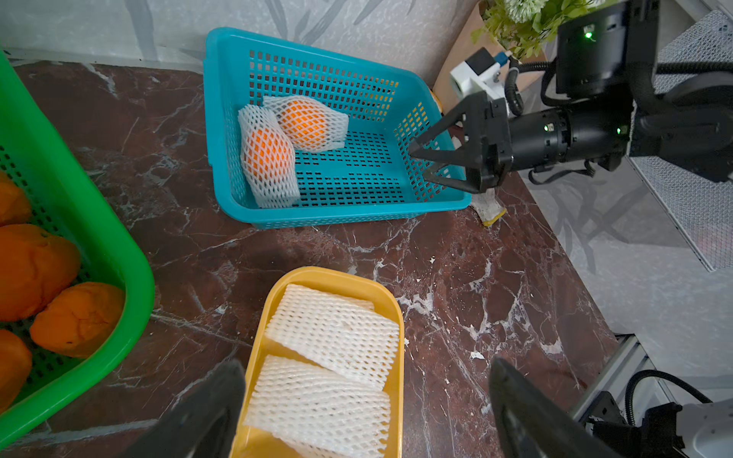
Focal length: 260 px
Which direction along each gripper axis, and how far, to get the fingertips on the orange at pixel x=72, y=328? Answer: Left: 9.1 inches, down: 2.7 inches and forward: 3.3 inches.
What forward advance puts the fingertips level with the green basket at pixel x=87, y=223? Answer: Approximately 4.9 inches.
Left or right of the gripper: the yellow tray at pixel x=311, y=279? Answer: Left.
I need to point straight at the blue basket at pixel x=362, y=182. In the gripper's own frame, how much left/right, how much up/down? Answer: Left: 0.1 inches and down: 2.0 inches.
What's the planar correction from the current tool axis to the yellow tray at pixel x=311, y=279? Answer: Left: 2.4 inches and down: 3.9 inches.
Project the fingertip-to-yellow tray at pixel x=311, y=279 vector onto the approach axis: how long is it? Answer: Approximately 7.2 inches.
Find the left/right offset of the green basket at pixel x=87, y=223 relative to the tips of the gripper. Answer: Left: 8.8 inches.
